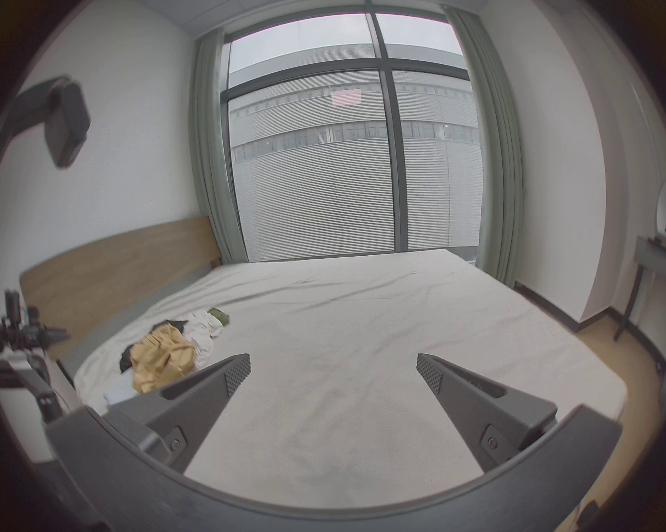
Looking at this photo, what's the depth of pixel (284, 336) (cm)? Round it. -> 58 cm
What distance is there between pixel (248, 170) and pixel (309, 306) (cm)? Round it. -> 138 cm
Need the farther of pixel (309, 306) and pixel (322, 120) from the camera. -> pixel (322, 120)
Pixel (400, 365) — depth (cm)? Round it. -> 41 cm
